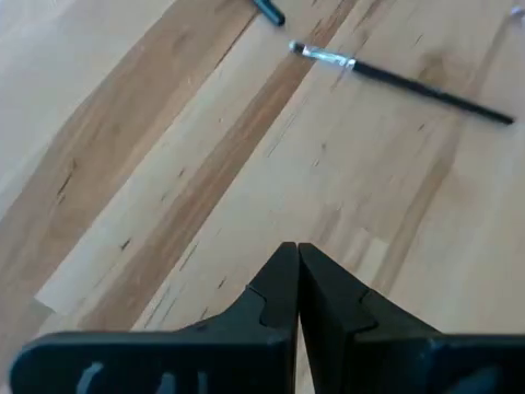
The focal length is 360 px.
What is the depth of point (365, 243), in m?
0.184
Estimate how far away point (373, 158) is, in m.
0.196
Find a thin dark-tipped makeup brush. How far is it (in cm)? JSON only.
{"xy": [306, 50], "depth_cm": 20.6}
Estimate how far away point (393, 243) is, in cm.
18.6
